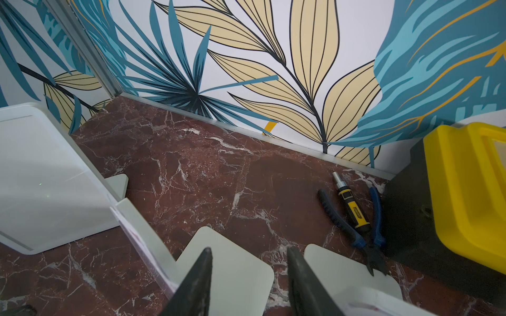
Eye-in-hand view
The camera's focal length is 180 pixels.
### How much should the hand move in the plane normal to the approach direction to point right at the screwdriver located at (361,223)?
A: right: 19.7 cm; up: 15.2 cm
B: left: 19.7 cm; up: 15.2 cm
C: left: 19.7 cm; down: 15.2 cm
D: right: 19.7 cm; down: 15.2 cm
D

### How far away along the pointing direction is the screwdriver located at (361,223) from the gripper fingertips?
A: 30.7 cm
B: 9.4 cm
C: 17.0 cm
C

